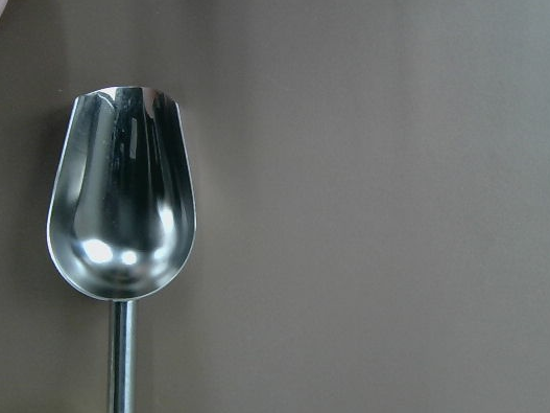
(1) distance from camera to the point at column 256, row 7, in mm?
Solution: ~349 millimeters
(2) How far apart, point to point, are the point at column 480, row 55 and the point at column 93, row 6, in mm?
Solution: ~287 millimeters
(3) Can you tell how far the point at column 176, row 341 is from the camera, in mm?
Solution: ~377 millimeters
(4) The point at column 395, row 24 — depth, in mm?
Solution: ~357 millimeters
